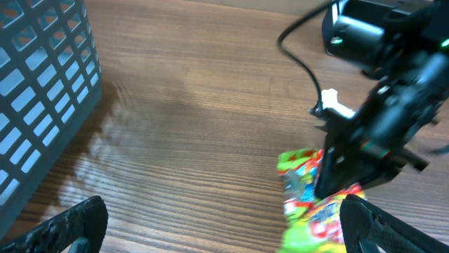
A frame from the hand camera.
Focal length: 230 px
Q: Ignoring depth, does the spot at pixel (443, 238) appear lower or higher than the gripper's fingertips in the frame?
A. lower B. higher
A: A
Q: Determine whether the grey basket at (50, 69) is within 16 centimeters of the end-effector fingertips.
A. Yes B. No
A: B
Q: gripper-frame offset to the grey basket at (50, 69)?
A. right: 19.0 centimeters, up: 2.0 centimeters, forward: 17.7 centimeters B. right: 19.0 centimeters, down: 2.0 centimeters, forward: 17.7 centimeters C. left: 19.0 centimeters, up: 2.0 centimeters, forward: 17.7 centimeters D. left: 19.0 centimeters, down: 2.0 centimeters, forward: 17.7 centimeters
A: C
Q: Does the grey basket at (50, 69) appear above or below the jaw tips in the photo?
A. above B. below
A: A
